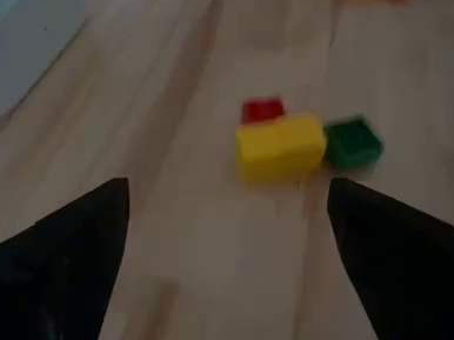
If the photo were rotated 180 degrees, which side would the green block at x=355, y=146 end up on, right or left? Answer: left
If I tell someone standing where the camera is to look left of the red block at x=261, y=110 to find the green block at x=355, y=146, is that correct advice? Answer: no
